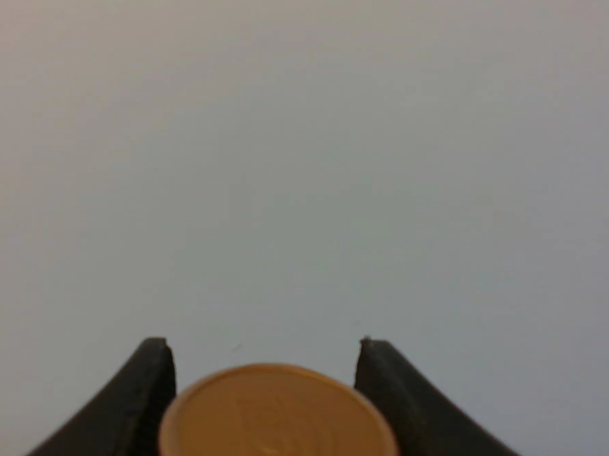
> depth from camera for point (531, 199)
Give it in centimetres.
31.0 centimetres
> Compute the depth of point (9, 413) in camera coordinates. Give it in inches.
12.2 inches
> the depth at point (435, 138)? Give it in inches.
11.6 inches
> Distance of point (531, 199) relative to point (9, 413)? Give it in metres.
0.282 metres
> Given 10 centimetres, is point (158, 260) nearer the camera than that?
no
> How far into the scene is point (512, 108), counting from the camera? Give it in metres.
0.293 metres
